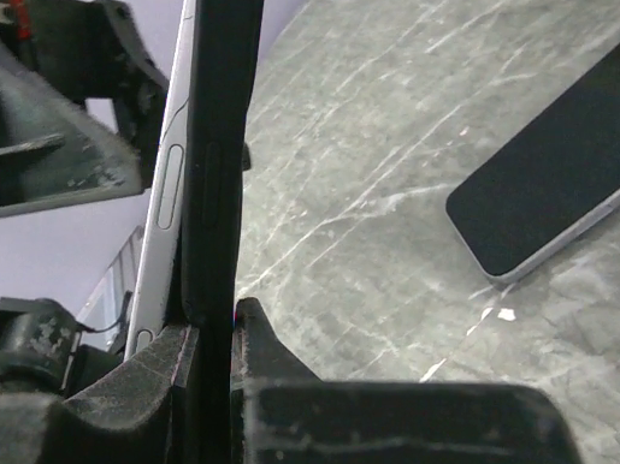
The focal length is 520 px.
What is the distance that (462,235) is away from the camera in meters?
0.29

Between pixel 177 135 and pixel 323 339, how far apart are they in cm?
25.3

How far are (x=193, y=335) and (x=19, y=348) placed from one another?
1.246 feet

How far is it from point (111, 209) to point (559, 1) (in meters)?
0.59

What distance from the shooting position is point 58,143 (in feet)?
0.59

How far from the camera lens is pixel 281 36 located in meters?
0.66

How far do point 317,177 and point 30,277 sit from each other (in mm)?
503

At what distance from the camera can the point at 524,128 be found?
0.959ft

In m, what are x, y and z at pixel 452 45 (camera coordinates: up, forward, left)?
(0.133, 0.387, -0.099)

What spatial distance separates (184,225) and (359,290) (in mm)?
242

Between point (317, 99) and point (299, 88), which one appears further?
point (299, 88)

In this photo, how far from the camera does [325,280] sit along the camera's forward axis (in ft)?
1.21

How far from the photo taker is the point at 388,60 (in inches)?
17.41

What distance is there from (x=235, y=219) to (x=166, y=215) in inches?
0.66

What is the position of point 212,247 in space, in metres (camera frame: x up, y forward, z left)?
(-0.003, 0.109, 0.021)

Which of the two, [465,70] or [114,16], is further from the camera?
[465,70]

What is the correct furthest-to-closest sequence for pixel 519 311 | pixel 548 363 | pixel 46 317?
1. pixel 46 317
2. pixel 519 311
3. pixel 548 363

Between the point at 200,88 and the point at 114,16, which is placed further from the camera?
the point at 114,16

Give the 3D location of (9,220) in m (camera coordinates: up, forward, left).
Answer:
(0.016, 0.667, 0.410)

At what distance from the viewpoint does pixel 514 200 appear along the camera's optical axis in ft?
0.91

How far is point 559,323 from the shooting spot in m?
0.24

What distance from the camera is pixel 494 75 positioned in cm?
34.2

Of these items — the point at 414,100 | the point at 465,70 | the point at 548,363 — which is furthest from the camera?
the point at 414,100
